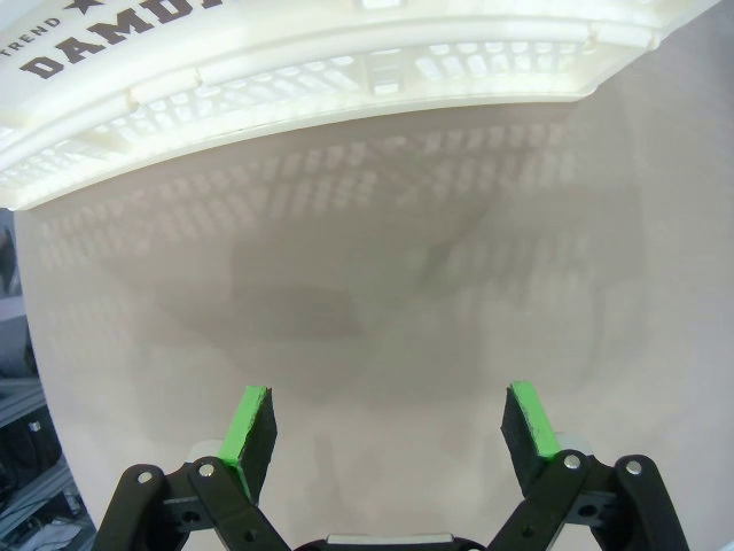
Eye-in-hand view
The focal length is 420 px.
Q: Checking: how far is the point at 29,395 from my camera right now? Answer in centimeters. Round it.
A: 97
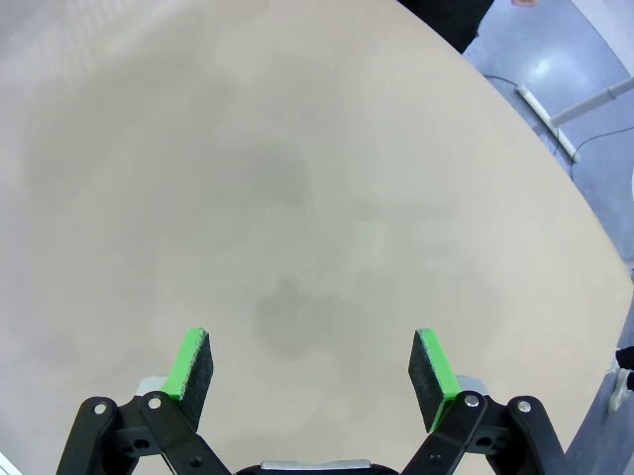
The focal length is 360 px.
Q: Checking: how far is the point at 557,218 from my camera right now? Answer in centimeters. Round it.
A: 34
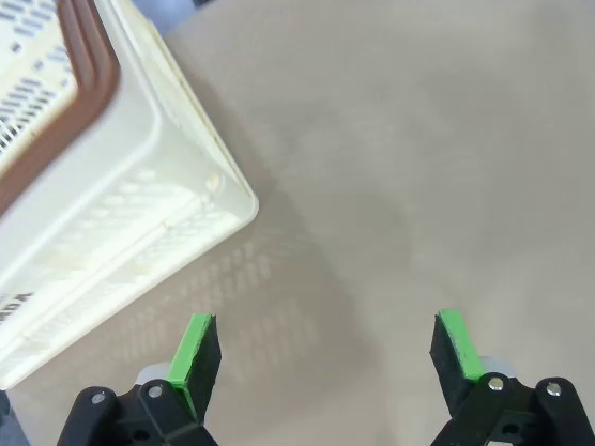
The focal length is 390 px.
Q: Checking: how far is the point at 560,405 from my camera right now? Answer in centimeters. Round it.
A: 7
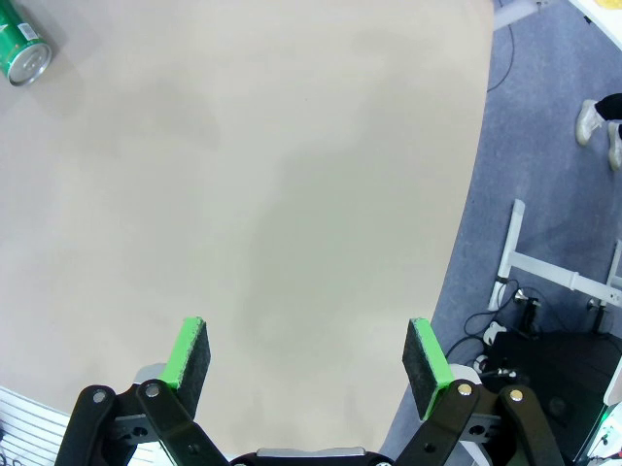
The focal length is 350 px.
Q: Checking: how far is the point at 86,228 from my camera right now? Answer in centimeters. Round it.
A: 29
